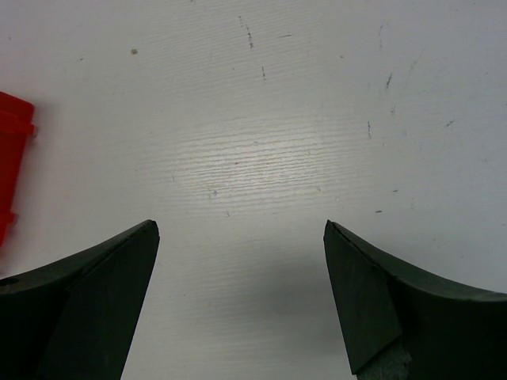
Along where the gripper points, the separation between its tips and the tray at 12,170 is 4.8 inches.
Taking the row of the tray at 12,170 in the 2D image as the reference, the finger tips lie below it.
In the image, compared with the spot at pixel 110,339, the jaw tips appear higher.
